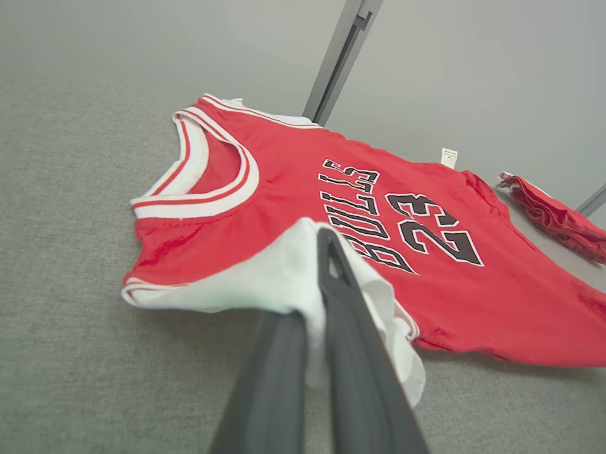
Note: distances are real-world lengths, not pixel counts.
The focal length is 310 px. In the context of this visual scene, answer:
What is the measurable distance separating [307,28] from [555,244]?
1.915 feet

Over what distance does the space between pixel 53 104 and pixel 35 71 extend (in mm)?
75

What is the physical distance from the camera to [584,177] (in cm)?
97.5

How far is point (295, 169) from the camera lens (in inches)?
12.26

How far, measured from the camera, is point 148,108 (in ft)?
1.030

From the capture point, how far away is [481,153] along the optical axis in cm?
86.4

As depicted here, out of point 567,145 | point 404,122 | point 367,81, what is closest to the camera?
point 367,81

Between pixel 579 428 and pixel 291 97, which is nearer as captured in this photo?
pixel 579 428

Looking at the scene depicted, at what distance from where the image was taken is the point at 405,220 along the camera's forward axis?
12.37 inches

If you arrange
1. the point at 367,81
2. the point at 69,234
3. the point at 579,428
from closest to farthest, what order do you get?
the point at 69,234, the point at 579,428, the point at 367,81

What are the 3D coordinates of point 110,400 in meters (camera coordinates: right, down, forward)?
(-0.086, 0.077, 0.142)

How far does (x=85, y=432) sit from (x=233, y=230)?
0.130 metres

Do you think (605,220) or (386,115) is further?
(605,220)

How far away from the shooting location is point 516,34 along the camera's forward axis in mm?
638

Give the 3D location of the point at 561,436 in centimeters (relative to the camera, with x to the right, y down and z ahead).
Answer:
(18.8, 15.4, 20.8)

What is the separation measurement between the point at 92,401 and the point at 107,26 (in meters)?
0.663

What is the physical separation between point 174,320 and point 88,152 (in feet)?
0.505

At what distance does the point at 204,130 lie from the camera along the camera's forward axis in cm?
31.1

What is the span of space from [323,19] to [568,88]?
26.98 inches

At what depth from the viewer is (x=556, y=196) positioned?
1.024m

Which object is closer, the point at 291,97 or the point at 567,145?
the point at 291,97

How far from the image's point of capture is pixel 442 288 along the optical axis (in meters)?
0.256

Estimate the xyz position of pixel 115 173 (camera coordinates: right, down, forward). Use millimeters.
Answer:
(-136, -39, 229)
